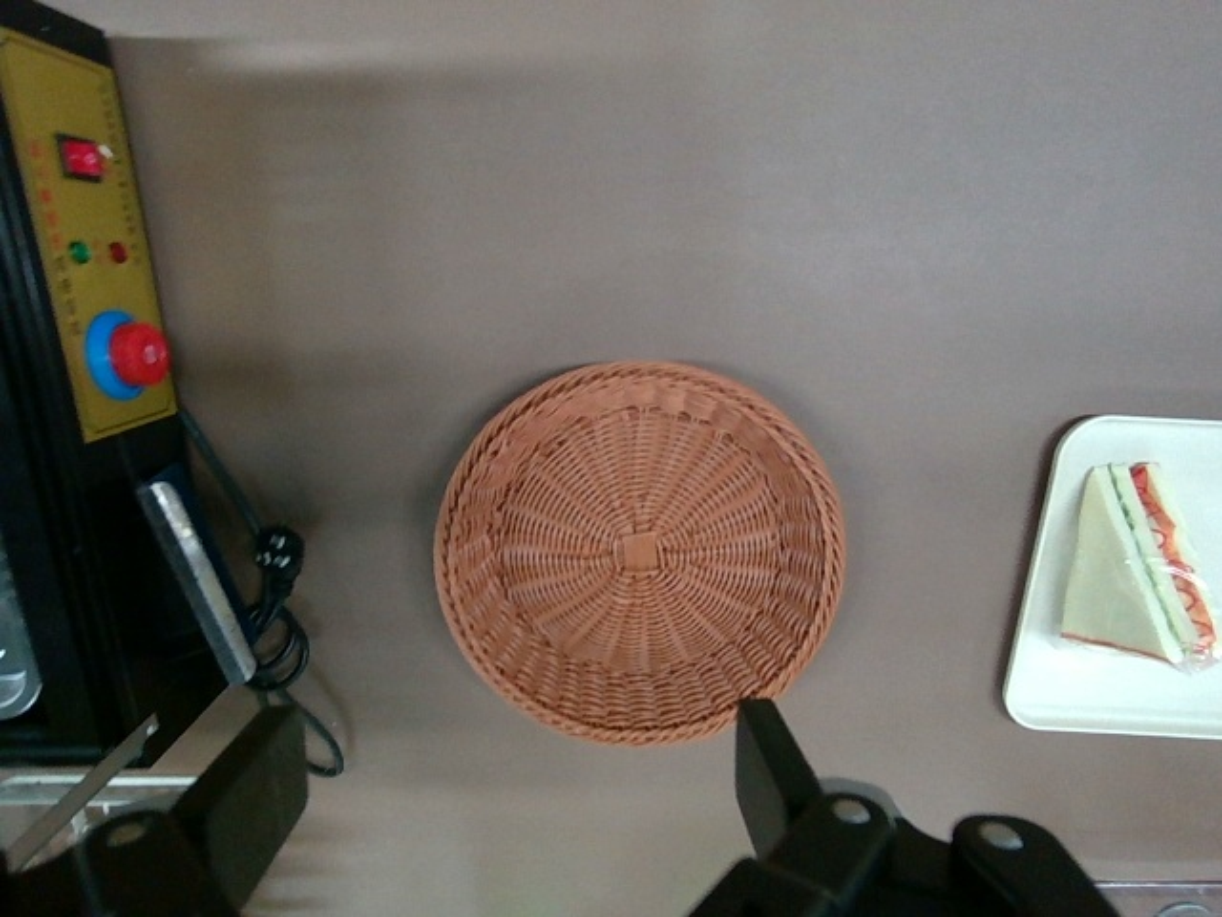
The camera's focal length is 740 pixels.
Question: If you cut the picture in two and binned the half with the sandwich, which half, left or right, did you bin?
Answer: Right

Question: If the camera were level and pointing due south, would the sandwich be toward the east or west?
Answer: West

Question: Rotating the image by a full turn, which half holds the tray @ (1062, 686), left or right?
Answer: Right

